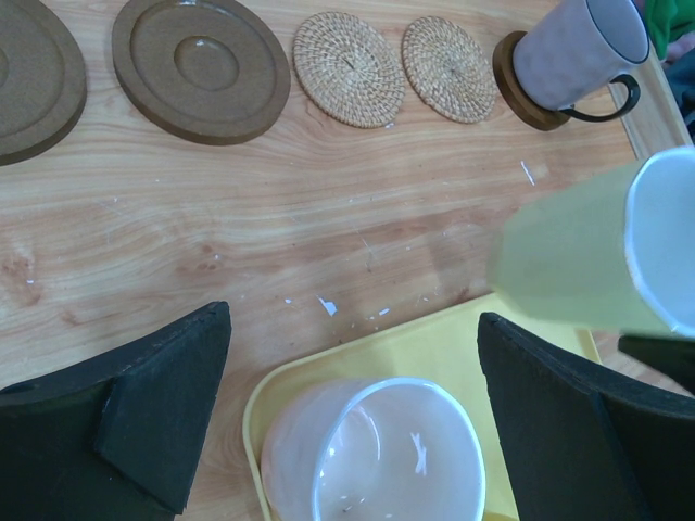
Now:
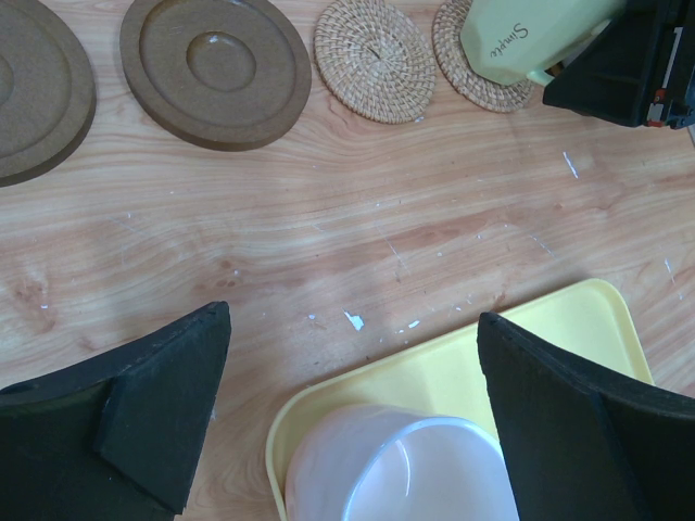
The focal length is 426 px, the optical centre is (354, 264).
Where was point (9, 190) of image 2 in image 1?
out of view
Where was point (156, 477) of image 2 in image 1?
on the gripper
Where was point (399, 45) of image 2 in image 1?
[371, 57]
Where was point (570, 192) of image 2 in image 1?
[528, 198]
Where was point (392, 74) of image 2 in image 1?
[365, 83]
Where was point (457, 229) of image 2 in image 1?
[424, 226]
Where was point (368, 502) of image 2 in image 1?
[340, 475]
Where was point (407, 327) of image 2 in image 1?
[378, 314]
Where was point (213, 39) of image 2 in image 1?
[199, 43]
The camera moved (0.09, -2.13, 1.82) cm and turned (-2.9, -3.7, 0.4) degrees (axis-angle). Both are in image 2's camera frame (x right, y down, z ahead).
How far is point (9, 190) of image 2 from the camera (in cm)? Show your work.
Same point in image 1: out of view, so can't triangulate
Estimated depth ≈ 20.5 cm
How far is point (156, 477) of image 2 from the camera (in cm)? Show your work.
Same point in image 1: it moves with the camera, so can't triangulate
Estimated depth ≈ 9.7 cm
